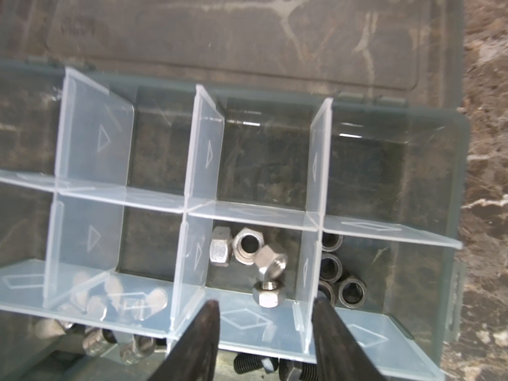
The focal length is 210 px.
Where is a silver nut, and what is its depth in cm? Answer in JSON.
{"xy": [270, 259], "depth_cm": 14.8}
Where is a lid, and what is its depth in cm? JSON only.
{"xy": [373, 48], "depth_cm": 16.5}
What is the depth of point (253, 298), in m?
0.158
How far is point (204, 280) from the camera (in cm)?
16.3
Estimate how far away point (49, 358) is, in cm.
15.6
